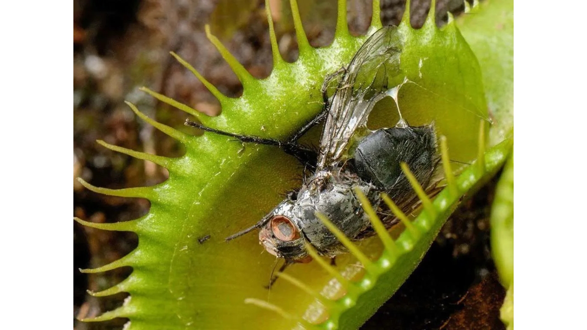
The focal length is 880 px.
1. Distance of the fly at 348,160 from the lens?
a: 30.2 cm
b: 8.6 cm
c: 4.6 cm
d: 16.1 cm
c
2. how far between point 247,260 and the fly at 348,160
0.8 cm
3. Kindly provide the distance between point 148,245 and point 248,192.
0.6 cm
